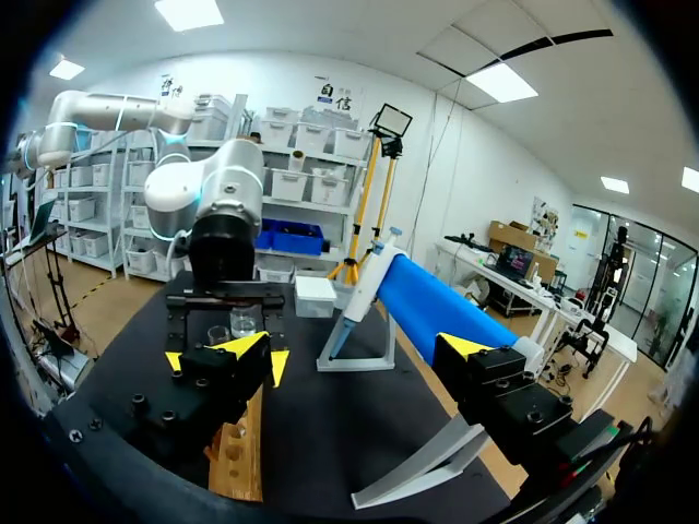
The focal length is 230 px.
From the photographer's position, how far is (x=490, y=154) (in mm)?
2619

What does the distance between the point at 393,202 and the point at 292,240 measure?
50.01 inches

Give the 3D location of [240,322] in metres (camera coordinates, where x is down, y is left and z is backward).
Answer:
(0.143, 0.239, -0.430)

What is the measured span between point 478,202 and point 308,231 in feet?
7.494

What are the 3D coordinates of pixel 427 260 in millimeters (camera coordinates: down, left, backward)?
(69, -931, -2828)

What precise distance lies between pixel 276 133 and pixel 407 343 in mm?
2141

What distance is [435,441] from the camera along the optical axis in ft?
0.429

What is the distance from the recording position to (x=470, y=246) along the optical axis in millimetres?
2103

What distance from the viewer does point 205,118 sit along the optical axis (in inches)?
53.65

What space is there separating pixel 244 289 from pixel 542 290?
6.153 ft

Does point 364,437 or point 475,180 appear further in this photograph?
point 475,180

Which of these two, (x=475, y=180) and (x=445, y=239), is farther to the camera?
(x=475, y=180)

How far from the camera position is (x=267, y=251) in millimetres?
1805

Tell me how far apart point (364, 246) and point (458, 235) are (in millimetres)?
1315

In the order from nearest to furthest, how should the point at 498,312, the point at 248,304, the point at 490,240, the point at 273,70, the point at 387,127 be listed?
1. the point at 248,304
2. the point at 387,127
3. the point at 273,70
4. the point at 498,312
5. the point at 490,240

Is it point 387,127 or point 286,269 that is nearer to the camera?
point 387,127

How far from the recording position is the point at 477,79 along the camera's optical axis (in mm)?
1558

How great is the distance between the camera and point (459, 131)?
7.970 ft

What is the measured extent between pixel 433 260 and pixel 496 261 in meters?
0.982

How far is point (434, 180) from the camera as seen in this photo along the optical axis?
2548mm

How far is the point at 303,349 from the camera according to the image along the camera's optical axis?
46.6 cm

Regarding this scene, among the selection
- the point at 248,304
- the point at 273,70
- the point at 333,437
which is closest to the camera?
the point at 248,304

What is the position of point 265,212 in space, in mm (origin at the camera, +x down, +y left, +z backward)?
(-445, 920, -2261)
